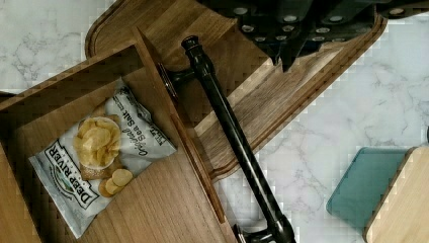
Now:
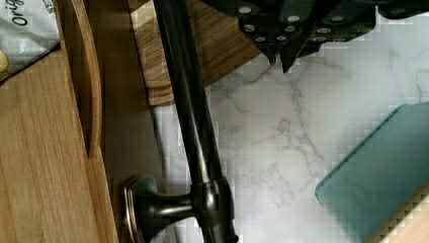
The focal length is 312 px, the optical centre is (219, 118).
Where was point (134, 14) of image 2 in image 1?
[196, 127]
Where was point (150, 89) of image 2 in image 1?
[216, 170]
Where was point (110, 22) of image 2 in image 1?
[196, 142]
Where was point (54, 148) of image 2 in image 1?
[167, 221]
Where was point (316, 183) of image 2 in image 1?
[325, 203]
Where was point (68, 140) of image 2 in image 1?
[175, 214]
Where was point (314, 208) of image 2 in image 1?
[327, 218]
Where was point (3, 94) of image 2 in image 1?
[125, 195]
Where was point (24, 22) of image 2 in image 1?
[145, 153]
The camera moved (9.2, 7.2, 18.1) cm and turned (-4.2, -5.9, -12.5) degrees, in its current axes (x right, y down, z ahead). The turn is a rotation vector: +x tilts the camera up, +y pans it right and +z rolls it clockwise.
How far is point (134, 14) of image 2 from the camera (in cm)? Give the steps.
Match in image 1: (196, 127)
Lens distortion: small
Without the rotation = (196, 127) rotated by (4.2, 5.9, 12.5) degrees = (229, 103)
Parallax in x = 229 - 134 = 95 px
Pixels from centre = 229 - 219 = 10 px
Depth = (focal length · move right - pixels from centre · move ahead) / parallax = (312 · 9.2 - 10 · 18.1) / 95 = (2870.4 - 181) / 95 = 2689.4 / 95 = 28.3 cm
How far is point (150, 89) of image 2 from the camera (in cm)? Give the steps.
Match in image 1: (216, 170)
Lens distortion: small
Without the rotation = (216, 170) rotated by (4.2, 5.9, 12.5) degrees = (239, 149)
Parallax in x = 239 - 150 = 89 px
Pixels from centre = 239 - 219 = 20 px
Depth = (focal length · move right - pixels from centre · move ahead) / parallax = (312 · 9.2 - 20 · 18.1) / 89 = (2870.4 - 362) / 89 = 2508.4 / 89 = 28.2 cm
